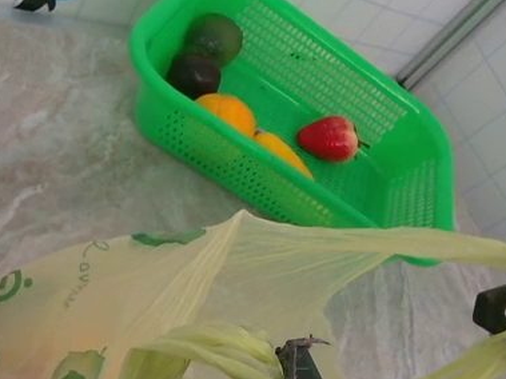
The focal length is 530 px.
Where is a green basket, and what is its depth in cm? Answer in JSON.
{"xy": [291, 74], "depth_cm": 66.8}
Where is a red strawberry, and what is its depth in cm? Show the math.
Position in the image: (330, 138)
Endpoints: (305, 149), (356, 132)
Size in the image = sqrt((356 - 305)^2 + (149 - 132)^2) = 54 px
Actual size ≈ 6.4 cm
Distance = focal length * actual size / size in the image = 530 * 6.4 / 54 = 62.8 cm
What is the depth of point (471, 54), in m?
0.866
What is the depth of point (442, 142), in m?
0.654
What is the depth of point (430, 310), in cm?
61.6
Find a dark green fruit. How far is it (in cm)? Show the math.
Position in the image: (214, 38)
Endpoints: (190, 27), (241, 48)
Size in the image = sqrt((241 - 190)^2 + (48 - 27)^2) = 55 px
Actual size ≈ 6.2 cm
Distance = focal length * actual size / size in the image = 530 * 6.2 / 55 = 59.7 cm
